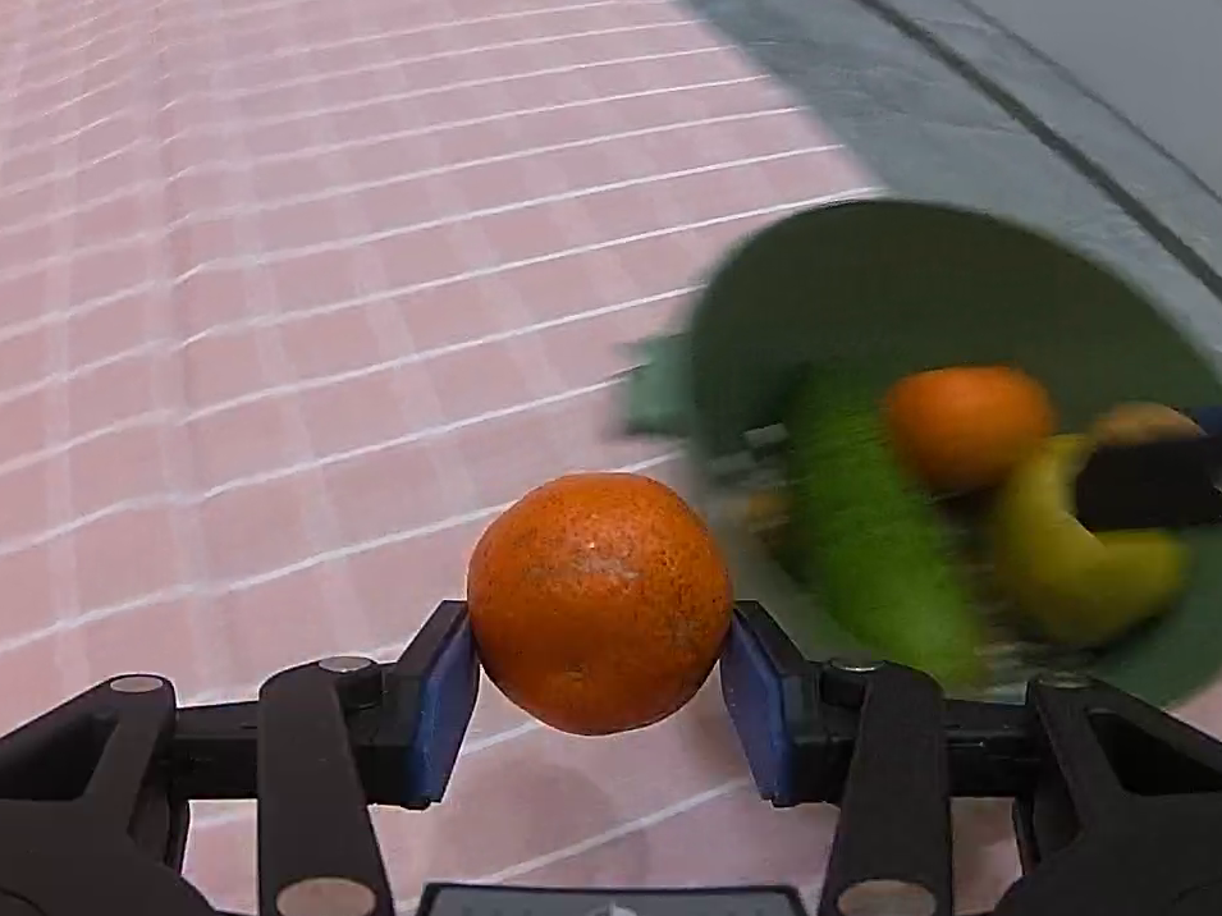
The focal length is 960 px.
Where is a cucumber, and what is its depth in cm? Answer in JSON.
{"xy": [878, 552], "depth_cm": 23.5}
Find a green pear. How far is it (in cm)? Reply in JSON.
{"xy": [1078, 586], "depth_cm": 25.9}
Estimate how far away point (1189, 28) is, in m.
1.211
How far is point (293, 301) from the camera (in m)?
0.376
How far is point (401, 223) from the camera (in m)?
0.414
